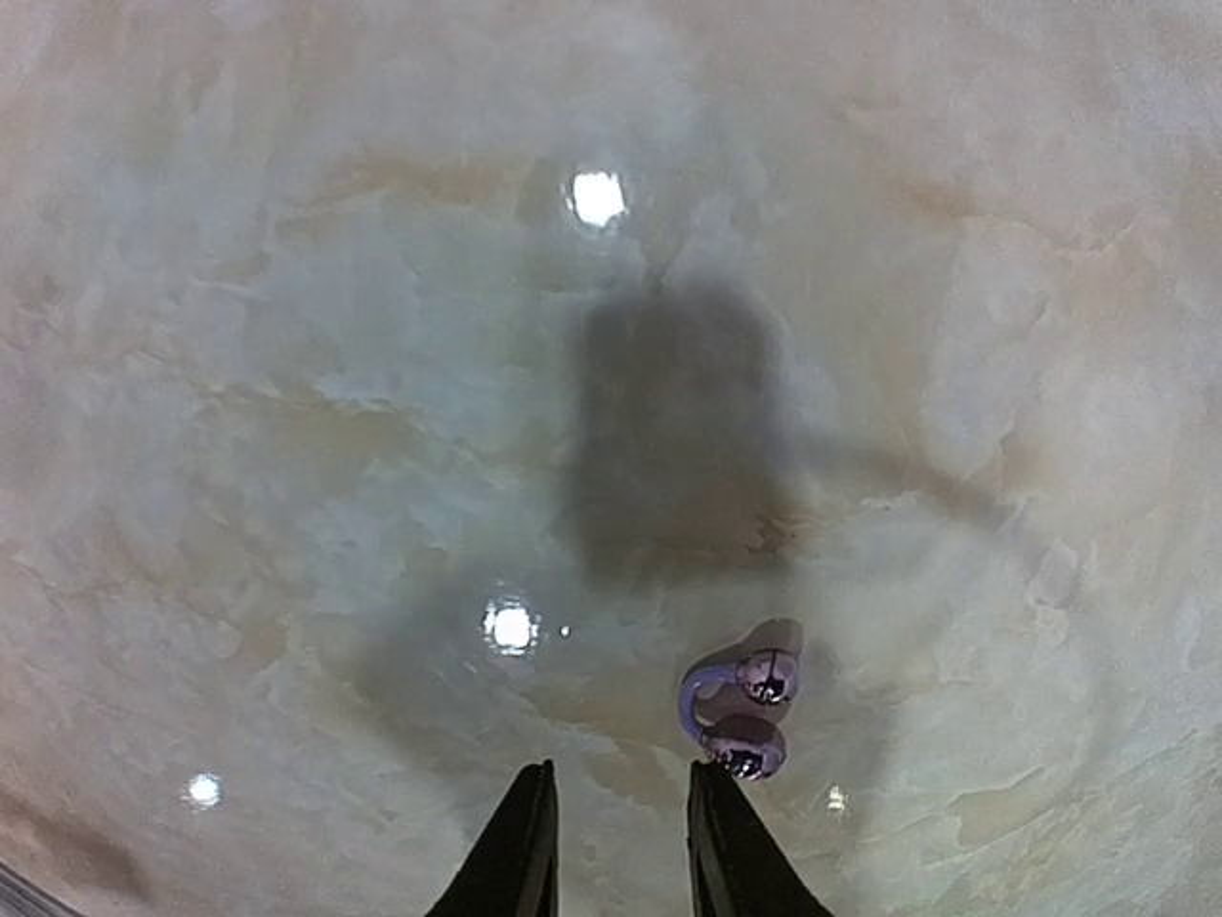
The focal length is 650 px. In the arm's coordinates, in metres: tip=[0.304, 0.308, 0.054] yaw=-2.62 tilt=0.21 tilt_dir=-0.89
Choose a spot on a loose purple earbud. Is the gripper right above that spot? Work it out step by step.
Loose purple earbud: pixel (768, 673)
Going straight down, the gripper lands at: (626, 653)
Error right in the image ≈ 0.031 m
Error up in the image ≈ -0.005 m
Image right, in the arm's axes = (cos(yaw), sin(yaw)) = (cos(-2.62), sin(-2.62)) = (-0.867, -0.498)
Image up, in the arm's axes = (-sin(yaw), cos(yaw)) = (0.498, -0.867)
Move = error right × image right + error up × image up = 0.031 × (-0.867, -0.498) + (-0.005) × (0.498, -0.867) = (-0.029, -0.011) m
New position = tip + move = (0.304, 0.308) + (-0.029, -0.011) = (0.275, 0.297) m
Length of the move = √((-0.029)² + (-0.011)²) = 0.031 m
Lined up (within 0.02 m)? 0.031 ≥ 0.02, so no
